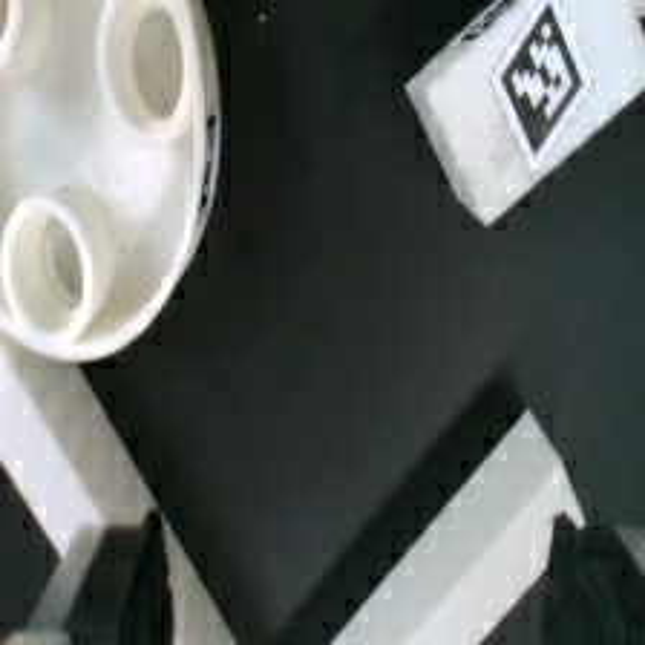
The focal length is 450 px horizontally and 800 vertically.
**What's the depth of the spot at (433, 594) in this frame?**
about 19.5 centimeters

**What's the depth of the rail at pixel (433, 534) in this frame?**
about 21.3 centimeters

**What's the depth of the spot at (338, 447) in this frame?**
about 21.1 centimeters

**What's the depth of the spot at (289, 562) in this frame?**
about 21.9 centimeters

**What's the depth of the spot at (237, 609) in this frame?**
about 22.2 centimeters

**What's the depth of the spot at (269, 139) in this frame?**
about 18.7 centimeters

